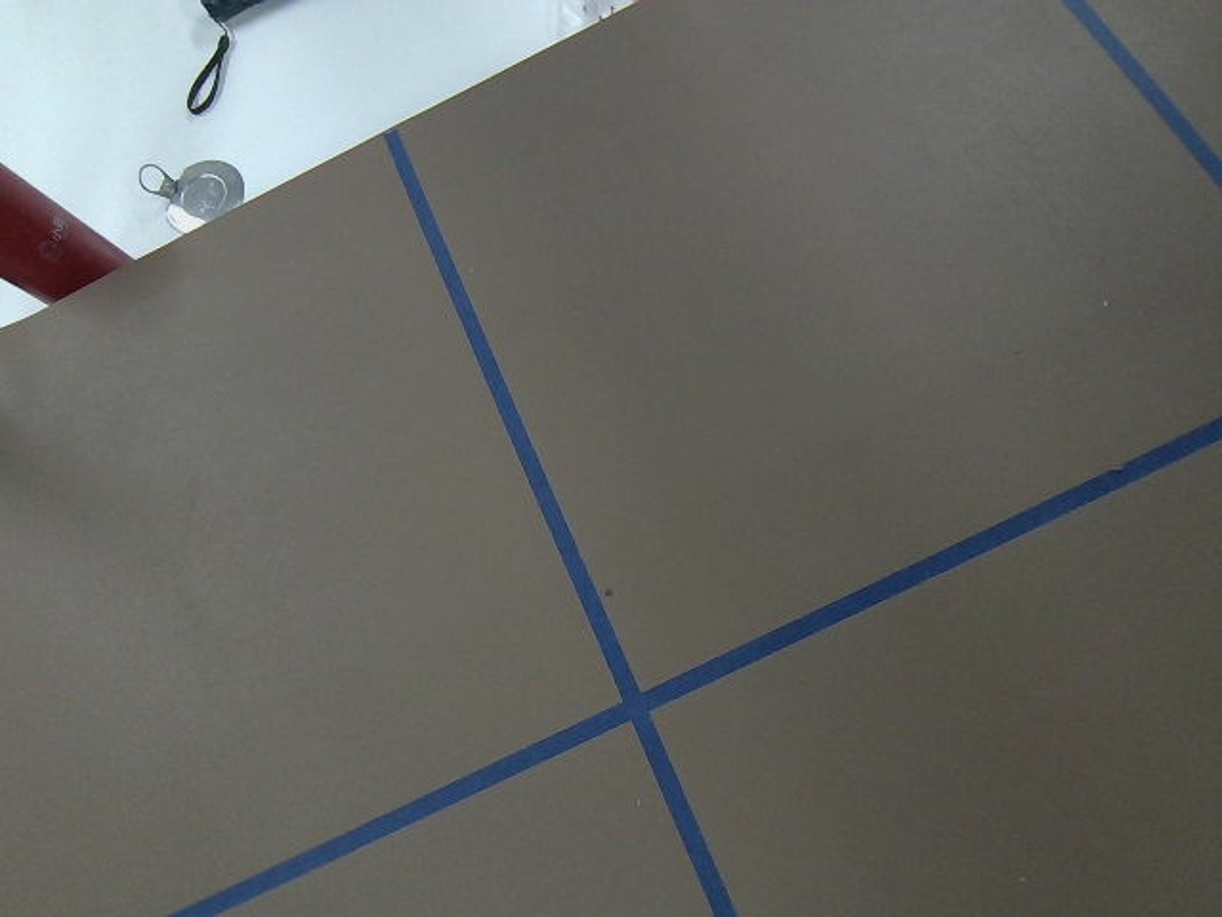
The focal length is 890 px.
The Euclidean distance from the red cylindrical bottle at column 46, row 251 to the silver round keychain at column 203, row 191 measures 169 millimetres.
